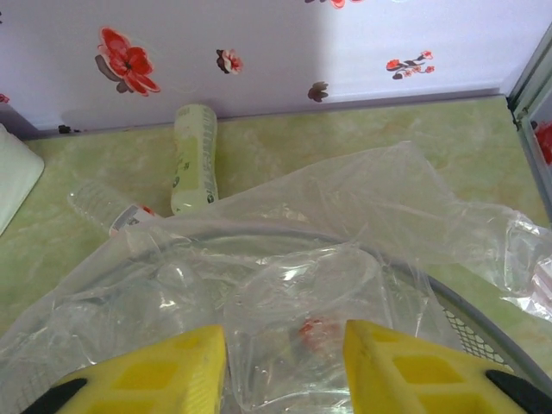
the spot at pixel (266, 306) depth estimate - 0.16 metres
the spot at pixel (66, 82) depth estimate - 0.54 metres
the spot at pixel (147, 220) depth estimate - 0.43 metres
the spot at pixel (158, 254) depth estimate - 0.16 metres
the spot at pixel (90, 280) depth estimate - 0.16 metres
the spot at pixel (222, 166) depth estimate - 0.53 metres
